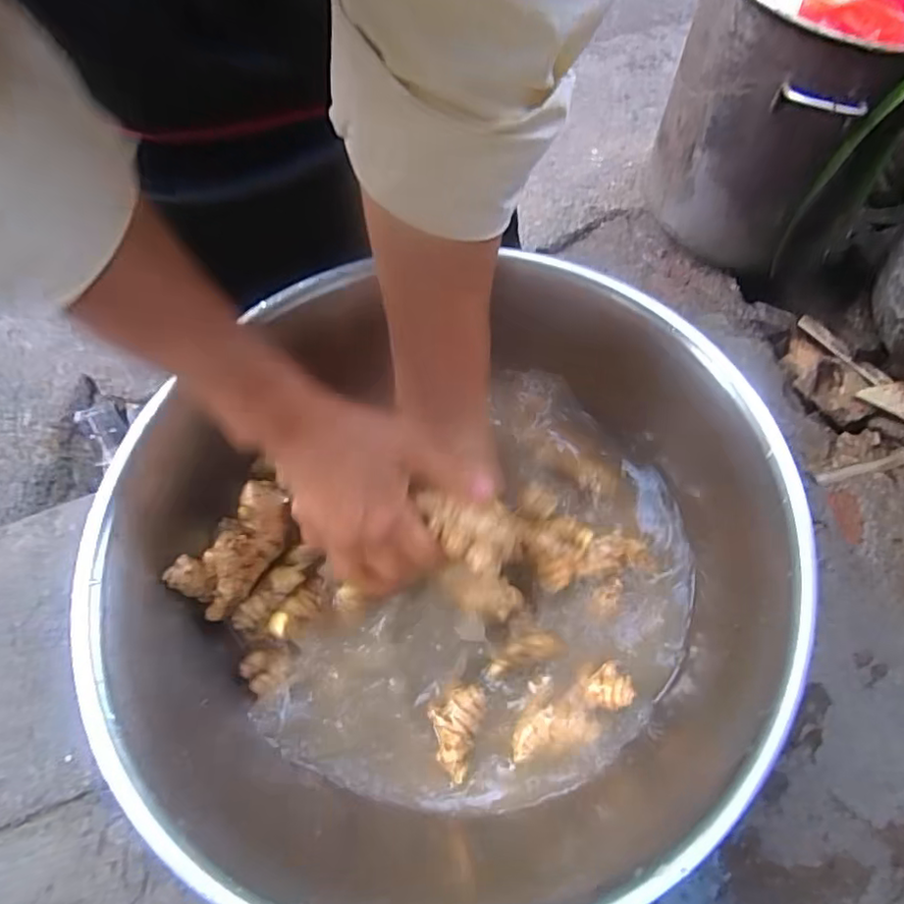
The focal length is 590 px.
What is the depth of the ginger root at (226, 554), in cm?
38.2
